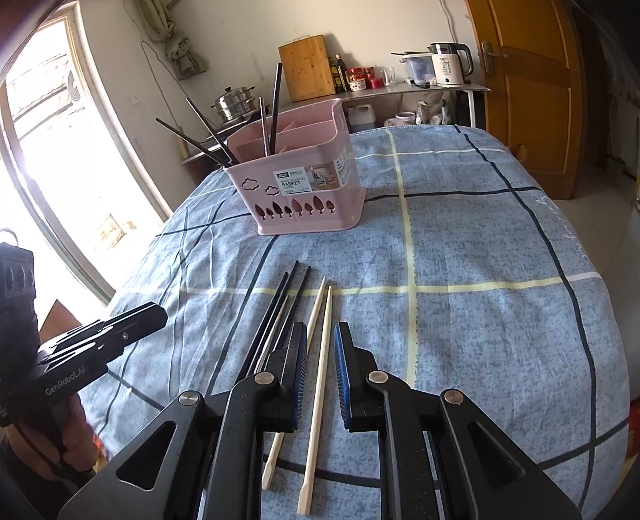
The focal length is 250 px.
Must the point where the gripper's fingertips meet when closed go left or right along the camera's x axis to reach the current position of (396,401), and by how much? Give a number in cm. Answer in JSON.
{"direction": "right", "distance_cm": 2.3}

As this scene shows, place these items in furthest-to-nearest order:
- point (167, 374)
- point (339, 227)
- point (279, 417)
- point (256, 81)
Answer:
point (256, 81), point (339, 227), point (167, 374), point (279, 417)

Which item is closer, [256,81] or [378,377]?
[378,377]

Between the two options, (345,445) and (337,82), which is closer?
(345,445)

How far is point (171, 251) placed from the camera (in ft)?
1.332

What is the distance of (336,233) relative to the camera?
28.9 cm

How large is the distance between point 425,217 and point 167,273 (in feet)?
1.291

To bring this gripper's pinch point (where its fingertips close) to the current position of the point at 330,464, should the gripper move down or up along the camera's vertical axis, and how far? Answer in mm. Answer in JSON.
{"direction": "down", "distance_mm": 95}

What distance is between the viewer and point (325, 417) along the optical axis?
0.153 m

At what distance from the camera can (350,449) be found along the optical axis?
0.132 meters

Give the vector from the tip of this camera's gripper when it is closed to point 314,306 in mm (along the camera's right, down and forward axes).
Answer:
(-5, -2, 95)

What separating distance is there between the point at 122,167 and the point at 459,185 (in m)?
1.684

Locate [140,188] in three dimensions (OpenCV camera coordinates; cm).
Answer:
(-110.4, -49.7, 117.3)

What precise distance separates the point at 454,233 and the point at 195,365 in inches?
11.88

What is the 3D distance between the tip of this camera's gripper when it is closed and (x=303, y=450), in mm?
93

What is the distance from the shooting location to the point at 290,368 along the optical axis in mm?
85

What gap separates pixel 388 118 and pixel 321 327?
160.8 centimetres

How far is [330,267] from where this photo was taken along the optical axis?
25.6 cm

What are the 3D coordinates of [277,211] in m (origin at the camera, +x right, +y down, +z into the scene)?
(-0.053, -0.075, 0.313)

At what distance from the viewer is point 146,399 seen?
7.71 inches

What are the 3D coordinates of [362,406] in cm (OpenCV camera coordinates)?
(1.4, 4.4, 7.0)

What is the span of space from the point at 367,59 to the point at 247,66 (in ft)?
2.703

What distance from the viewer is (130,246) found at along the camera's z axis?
2.623 m

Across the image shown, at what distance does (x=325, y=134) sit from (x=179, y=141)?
155.1cm

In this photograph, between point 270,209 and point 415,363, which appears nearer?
point 415,363

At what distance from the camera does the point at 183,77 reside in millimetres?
1188

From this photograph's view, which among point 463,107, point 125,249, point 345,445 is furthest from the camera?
point 125,249
